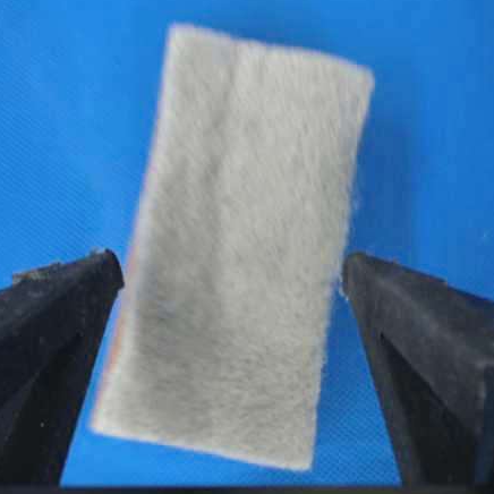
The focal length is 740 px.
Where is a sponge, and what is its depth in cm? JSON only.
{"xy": [237, 249], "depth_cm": 19.2}
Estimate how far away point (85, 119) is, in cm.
22.1
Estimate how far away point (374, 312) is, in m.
0.14
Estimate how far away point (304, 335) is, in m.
0.19
